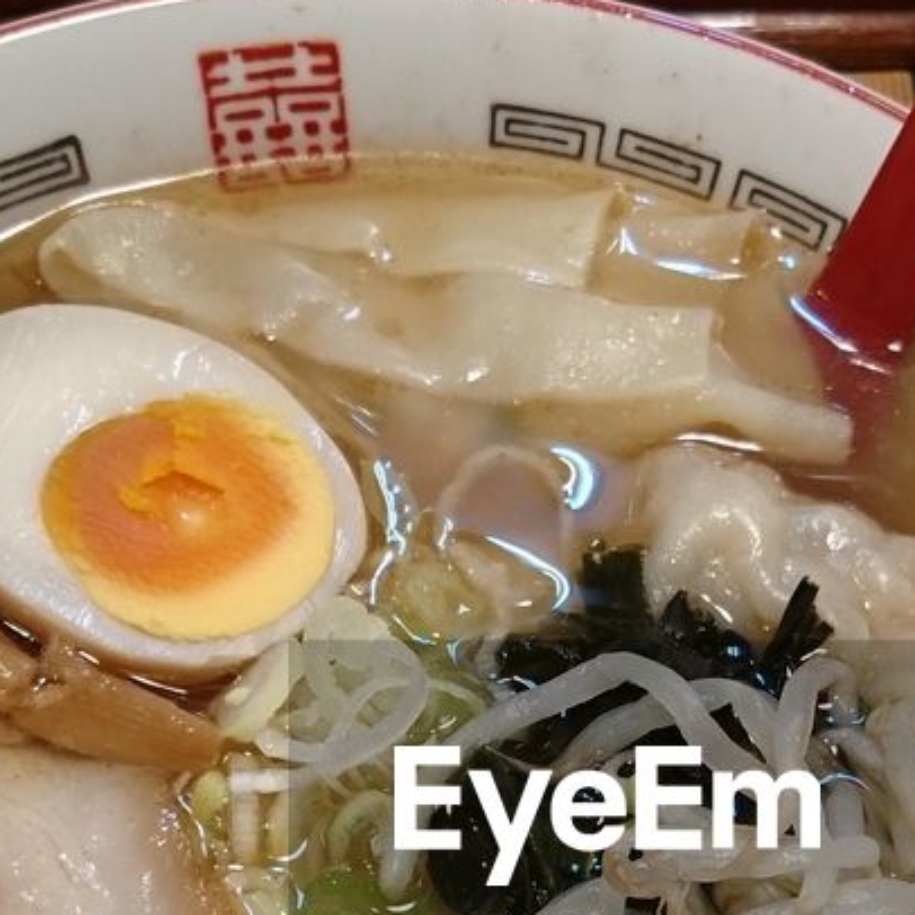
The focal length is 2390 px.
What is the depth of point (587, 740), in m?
0.283
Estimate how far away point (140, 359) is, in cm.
31.5
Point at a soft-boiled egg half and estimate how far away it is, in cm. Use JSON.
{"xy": [138, 487], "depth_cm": 30.8}
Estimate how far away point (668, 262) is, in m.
0.325
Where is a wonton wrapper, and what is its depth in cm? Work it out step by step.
Pixel: (440, 332)
Opposite edges: (48, 240), (850, 429)
Span in pixels = √((850 - 48)² + (429 - 240)²) = 824 px
Actual span ≈ 11.1 cm
Depth = focal length · actual span / span in pixels = 2390 · 11.1 / 824 = 32.2 cm
